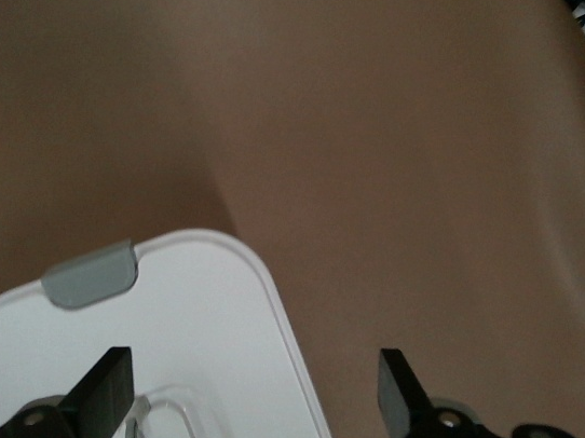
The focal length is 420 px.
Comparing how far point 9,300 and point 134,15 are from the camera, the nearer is point 9,300.
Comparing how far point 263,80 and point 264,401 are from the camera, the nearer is point 264,401.
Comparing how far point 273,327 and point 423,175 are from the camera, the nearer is point 273,327.
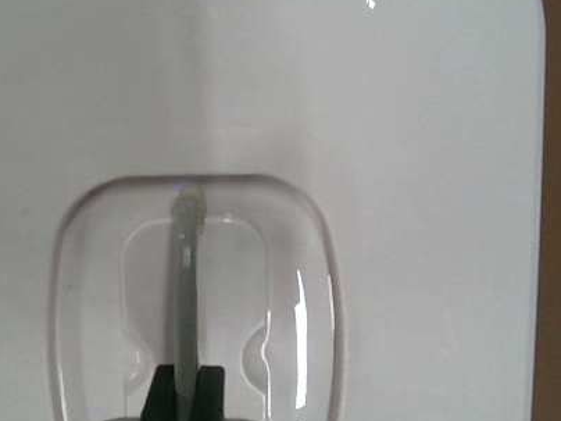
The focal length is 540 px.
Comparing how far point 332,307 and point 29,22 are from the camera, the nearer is point 29,22.
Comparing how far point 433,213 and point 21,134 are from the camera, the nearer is point 21,134.
